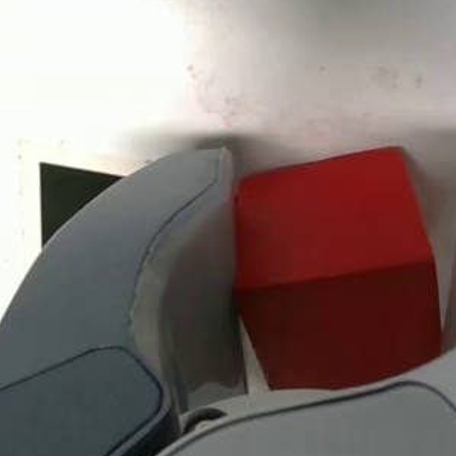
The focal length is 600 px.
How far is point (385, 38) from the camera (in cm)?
13.0
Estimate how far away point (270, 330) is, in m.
0.126
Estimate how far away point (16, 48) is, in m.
0.137
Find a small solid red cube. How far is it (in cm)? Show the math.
Pixel: (334, 279)
Edges: (237, 293), (431, 254)
Size in the image = sqrt((431 - 237)**2 + (293 - 254)**2) = 198 px
Physical size ~ 3.9 cm
Depth = focal length * physical size / size in the image = 600 * 3.9 / 198 = 11.8 cm
